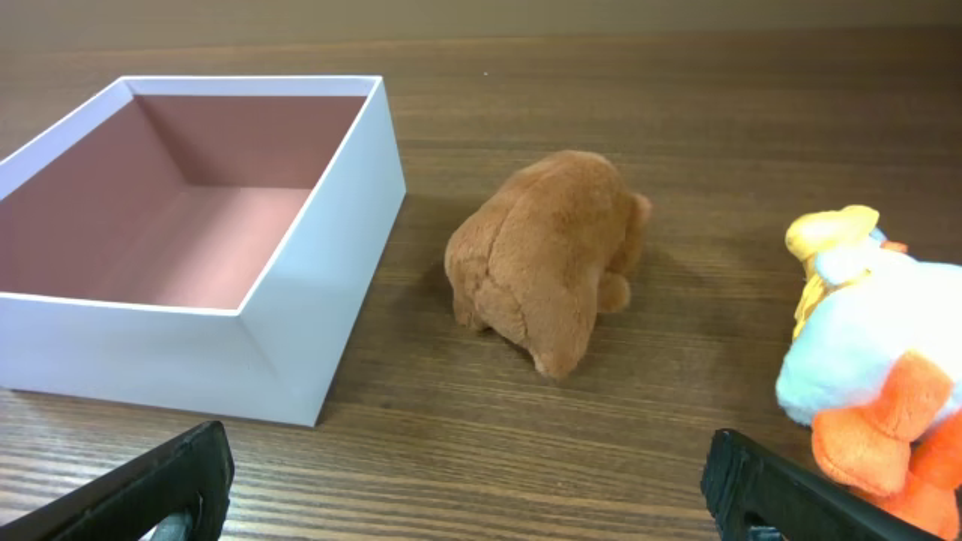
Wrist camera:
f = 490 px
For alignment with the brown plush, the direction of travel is right.
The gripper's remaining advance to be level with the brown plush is 13 centimeters.
